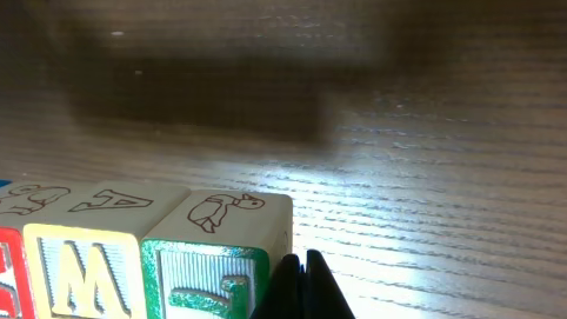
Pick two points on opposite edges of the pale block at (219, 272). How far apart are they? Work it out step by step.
Real size ≈ 2.8 cm
Edges: (144, 268), (268, 275)
Size in pixels = √((268 − 144)² + (275 − 268)²) = 124 px
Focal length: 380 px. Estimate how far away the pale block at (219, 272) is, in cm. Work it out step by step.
Distance = focal length × real size / size in pixels = 380 × 2.8 / 124 = 8.6 cm
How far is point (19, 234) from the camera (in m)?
0.09
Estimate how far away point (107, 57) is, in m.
0.16
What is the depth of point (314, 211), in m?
0.15
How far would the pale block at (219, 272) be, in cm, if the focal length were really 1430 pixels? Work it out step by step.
Distance = focal length × real size / size in pixels = 1430 × 2.8 / 124 = 32.3 cm
